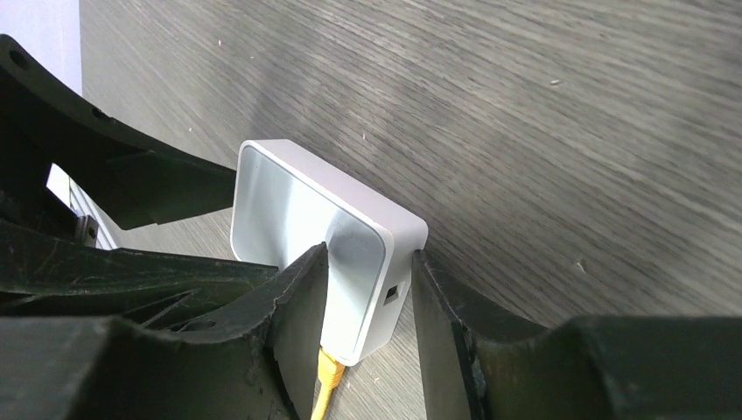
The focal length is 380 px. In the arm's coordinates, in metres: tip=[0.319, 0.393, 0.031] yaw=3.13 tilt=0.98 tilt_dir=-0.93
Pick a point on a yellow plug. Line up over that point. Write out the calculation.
Yellow plug: at (331, 369)
Going straight down, the gripper lands at: (365, 254)
Error right in the picture ≈ -0.033 m
Error up in the picture ≈ -0.068 m
Picture right, in the arm's axes = (cos(yaw), sin(yaw)) = (cos(3.13), sin(3.13)) = (-1.000, 0.012)
Picture up, in the arm's axes = (-sin(yaw), cos(yaw)) = (-0.012, -1.000)
Move = error right * picture right + error up * picture up = -0.033 * (-1.000, 0.012) + (-0.068) * (-0.012, -1.000) = (0.034, 0.068) m
Target = tip + move = (0.319, 0.393) + (0.034, 0.068) = (0.353, 0.461) m
Distance to move = sqrt(0.034^2 + 0.068^2) = 0.076 m
Lined up to begin with (within 0.02 m)? 0.076 >= 0.02, so no
